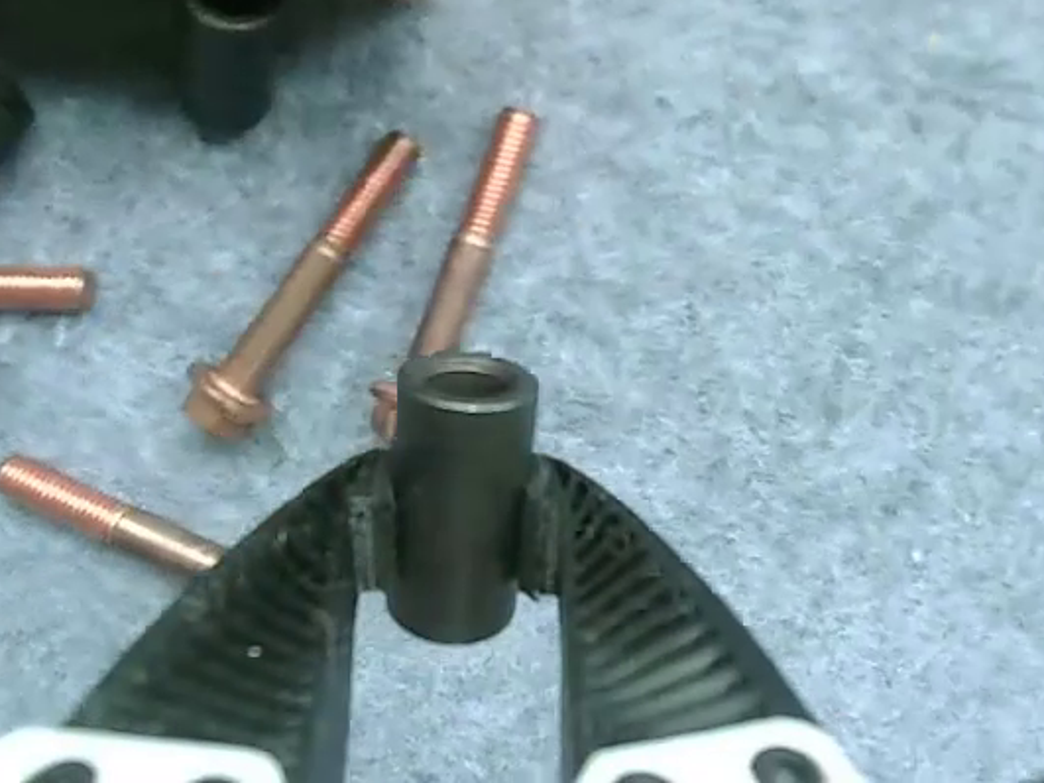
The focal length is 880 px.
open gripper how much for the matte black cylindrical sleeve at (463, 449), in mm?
Approx. 17 mm
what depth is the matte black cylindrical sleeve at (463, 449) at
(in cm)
Approx. 11.0 cm
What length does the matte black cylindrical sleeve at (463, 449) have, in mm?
Approx. 38 mm
